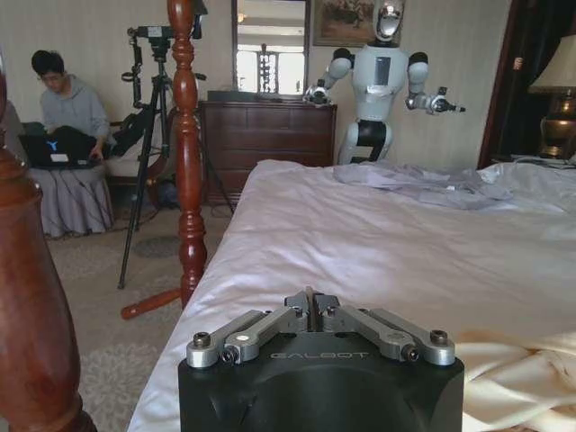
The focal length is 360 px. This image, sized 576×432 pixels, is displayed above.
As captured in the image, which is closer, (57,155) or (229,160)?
(57,155)

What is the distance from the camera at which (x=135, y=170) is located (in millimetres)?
2913

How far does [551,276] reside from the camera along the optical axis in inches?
26.85

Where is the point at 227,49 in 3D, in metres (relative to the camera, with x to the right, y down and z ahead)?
(-0.580, -1.587, 3.257)

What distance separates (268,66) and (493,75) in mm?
2160

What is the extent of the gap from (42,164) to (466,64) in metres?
3.648

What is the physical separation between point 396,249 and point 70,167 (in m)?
2.373

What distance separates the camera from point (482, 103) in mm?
3468

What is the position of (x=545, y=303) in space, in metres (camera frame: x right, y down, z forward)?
(0.439, 0.142, 0.603)

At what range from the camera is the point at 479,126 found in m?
3.537

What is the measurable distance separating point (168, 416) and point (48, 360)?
17.3cm

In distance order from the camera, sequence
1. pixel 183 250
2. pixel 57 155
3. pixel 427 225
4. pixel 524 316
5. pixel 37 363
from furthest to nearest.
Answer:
pixel 57 155, pixel 183 250, pixel 427 225, pixel 524 316, pixel 37 363

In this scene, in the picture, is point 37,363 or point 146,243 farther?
point 146,243

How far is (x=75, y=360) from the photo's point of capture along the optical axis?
1.450 feet

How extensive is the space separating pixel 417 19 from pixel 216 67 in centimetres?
190.3

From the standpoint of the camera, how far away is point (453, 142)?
359.3 centimetres

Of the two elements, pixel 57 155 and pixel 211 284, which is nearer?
pixel 211 284

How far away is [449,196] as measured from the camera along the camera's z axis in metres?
1.136

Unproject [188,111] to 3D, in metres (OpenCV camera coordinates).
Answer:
(-0.347, -0.376, 1.210)

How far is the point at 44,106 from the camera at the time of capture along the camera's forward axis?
277.4 centimetres

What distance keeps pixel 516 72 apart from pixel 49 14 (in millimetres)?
4296

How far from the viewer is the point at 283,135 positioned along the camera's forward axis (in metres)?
3.098

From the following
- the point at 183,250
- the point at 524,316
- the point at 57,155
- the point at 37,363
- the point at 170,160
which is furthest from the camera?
the point at 170,160
